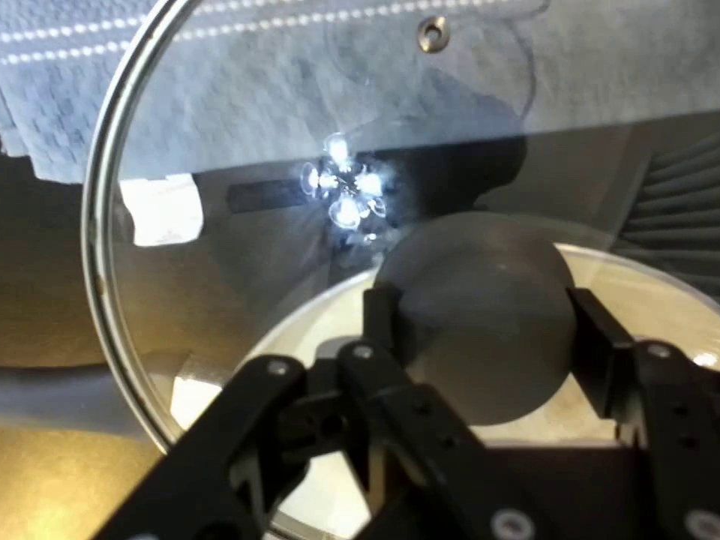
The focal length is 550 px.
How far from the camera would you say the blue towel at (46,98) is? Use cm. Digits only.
25.2
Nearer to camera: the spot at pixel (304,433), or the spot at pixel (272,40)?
spot at pixel (304,433)
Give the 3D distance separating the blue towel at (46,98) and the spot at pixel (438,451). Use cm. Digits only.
24.9
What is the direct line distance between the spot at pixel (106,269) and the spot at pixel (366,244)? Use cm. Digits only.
11.9
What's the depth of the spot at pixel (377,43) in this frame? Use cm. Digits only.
23.5
